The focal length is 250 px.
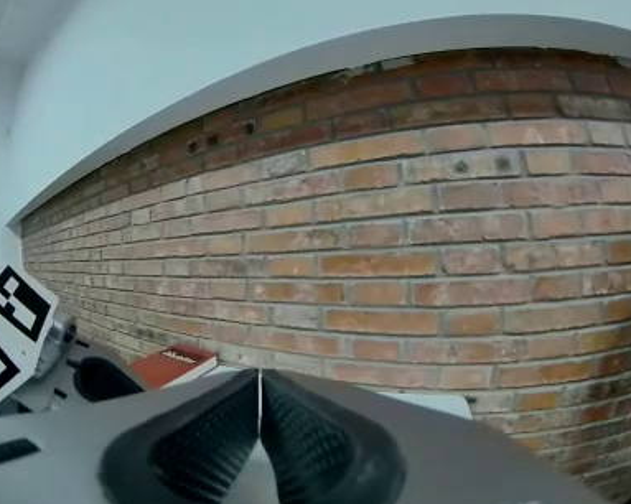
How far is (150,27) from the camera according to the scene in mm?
437

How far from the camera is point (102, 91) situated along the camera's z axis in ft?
1.693

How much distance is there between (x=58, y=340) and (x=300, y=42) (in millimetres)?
529

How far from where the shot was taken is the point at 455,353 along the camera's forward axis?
0.455 metres

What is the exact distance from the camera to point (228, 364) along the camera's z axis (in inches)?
23.87

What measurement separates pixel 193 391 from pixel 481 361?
543mm

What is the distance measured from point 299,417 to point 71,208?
56.13 inches

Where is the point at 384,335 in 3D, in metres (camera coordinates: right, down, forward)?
(0.141, 0.166, 0.494)

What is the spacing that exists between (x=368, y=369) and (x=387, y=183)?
379mm

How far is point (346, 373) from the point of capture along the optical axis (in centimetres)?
51.9

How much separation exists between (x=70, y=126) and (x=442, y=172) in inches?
47.88

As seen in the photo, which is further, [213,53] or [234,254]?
[234,254]

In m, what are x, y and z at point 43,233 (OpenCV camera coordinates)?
(-1.707, -0.101, 1.008)

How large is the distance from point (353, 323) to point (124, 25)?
1113 millimetres

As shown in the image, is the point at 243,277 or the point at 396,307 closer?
the point at 396,307

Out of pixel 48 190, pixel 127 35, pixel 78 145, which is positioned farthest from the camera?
pixel 48 190

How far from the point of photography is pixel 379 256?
1.601ft

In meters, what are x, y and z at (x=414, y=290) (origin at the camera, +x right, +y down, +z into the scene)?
(0.189, 0.074, 0.473)

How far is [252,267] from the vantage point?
568 millimetres

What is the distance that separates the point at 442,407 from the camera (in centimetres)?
42.2

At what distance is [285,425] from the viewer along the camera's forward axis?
3.42 inches

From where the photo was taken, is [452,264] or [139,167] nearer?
[452,264]

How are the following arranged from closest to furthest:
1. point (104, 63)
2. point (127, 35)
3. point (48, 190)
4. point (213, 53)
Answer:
point (213, 53) → point (127, 35) → point (104, 63) → point (48, 190)
